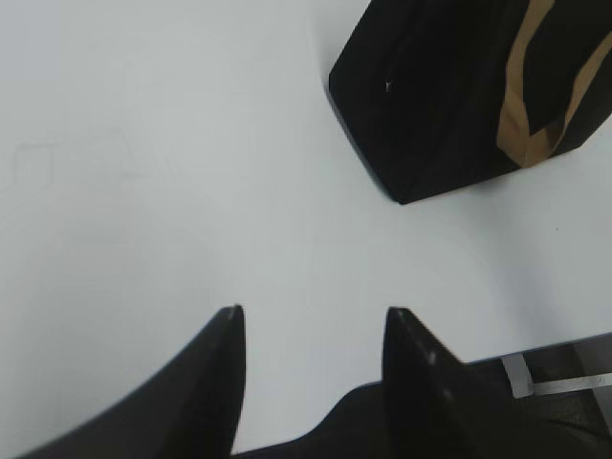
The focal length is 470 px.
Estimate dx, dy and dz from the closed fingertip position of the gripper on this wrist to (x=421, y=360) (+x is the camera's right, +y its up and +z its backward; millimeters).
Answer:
(19, 5, 30)

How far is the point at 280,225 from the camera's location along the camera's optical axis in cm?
35.6

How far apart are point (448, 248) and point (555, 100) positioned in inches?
5.14

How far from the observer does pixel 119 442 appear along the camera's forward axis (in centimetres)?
6.4

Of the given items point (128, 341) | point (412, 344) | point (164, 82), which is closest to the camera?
point (412, 344)

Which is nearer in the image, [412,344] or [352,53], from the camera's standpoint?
[412,344]

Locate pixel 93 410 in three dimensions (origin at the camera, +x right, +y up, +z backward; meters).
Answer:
(-0.125, -0.112, -0.274)

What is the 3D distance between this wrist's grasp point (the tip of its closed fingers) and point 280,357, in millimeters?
202

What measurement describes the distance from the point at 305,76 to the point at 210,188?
0.516ft

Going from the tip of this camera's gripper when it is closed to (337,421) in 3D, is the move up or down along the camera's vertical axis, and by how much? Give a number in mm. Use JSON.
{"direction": "down", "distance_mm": 99}

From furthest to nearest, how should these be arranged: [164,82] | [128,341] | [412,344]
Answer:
[164,82], [128,341], [412,344]

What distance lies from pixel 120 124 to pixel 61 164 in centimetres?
5.4

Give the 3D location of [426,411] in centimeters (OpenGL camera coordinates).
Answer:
(2.1, -3.5, -8.5)

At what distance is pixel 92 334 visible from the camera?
291 millimetres

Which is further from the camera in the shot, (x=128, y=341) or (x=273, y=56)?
(x=273, y=56)

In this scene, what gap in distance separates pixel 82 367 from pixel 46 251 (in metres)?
0.081

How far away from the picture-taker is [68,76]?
0.388m

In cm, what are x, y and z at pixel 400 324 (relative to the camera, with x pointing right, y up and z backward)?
(2.1, -2.4, -10.6)

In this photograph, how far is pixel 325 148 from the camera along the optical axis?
1.323 ft

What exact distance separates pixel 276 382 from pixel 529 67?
256mm

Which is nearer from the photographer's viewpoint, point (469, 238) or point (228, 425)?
point (228, 425)

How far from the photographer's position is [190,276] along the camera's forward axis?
0.319 metres

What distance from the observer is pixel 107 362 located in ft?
0.937

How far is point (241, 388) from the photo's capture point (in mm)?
112

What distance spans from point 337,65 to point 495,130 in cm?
14.7

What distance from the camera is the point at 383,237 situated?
0.370 metres

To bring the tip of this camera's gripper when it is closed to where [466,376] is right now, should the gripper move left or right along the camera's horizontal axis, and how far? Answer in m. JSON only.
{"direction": "right", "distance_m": 0.026}
